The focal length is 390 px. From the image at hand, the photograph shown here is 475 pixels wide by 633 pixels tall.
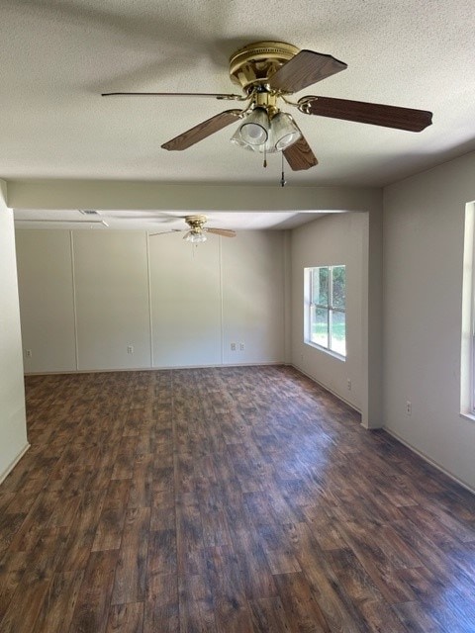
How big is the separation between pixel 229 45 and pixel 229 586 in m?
2.43

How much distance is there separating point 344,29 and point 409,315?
2677 mm

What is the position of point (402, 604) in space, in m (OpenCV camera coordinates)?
(0.78, 1.37, 1.86)

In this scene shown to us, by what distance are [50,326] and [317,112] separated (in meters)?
6.35

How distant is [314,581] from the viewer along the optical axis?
202 cm

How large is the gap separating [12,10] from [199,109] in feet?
2.89

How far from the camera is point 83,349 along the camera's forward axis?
6.81 metres

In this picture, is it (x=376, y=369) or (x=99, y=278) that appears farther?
(x=99, y=278)

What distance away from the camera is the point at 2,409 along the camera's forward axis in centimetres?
319

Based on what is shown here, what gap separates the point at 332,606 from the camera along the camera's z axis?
6.10ft

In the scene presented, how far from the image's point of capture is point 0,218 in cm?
327

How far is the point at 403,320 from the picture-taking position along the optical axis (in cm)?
365

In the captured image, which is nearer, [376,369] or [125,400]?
[376,369]

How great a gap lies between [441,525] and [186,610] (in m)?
1.65

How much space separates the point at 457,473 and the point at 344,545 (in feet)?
4.07

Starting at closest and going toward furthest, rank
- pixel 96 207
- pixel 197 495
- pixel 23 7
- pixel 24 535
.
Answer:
1. pixel 23 7
2. pixel 24 535
3. pixel 197 495
4. pixel 96 207

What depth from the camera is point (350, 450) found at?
3.58 metres

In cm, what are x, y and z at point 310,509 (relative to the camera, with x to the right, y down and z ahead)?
(49, 131, 266)

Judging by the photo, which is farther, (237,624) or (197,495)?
(197,495)

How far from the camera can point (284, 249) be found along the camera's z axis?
7180 millimetres

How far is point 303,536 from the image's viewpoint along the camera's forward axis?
238cm

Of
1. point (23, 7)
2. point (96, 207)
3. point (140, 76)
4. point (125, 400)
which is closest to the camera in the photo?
point (23, 7)

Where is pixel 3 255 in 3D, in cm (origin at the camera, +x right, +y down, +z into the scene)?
(-197, -51, 329)
